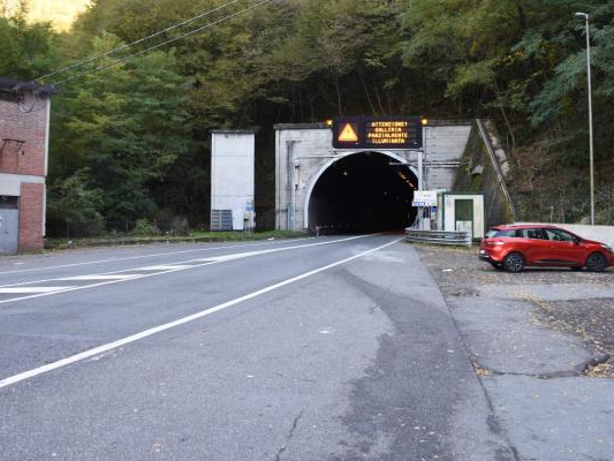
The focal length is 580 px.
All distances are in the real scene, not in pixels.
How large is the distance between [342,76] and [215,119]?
12.0m

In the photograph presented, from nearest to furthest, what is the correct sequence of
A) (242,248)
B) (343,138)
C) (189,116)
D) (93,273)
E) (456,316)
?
(456,316), (93,273), (242,248), (343,138), (189,116)

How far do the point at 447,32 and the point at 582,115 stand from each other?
10.0 metres

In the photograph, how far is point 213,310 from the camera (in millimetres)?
9582

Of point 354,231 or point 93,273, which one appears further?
point 354,231

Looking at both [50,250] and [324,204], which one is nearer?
[50,250]

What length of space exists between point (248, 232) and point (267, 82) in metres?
15.5

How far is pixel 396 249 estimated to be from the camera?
91.3 ft

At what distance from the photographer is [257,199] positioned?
52.5m

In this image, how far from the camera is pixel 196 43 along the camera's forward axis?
159 ft

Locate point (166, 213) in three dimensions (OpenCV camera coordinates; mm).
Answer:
(-11117, -1326, 46522)

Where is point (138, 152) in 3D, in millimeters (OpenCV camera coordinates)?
(-11599, -5376, 40631)

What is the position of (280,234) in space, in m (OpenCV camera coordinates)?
(-1.88, 0.29, 41.65)

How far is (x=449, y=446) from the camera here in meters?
3.98

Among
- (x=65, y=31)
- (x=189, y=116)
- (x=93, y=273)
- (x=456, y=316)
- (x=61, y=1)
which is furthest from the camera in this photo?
(x=61, y=1)

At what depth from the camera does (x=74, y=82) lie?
39137 mm

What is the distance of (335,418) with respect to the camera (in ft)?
14.9

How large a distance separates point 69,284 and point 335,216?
146ft

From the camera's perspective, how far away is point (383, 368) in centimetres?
615

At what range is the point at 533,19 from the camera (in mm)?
30121

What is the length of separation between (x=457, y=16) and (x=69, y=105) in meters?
24.1

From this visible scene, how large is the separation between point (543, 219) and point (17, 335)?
23.8 m

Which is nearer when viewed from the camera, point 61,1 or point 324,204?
point 324,204
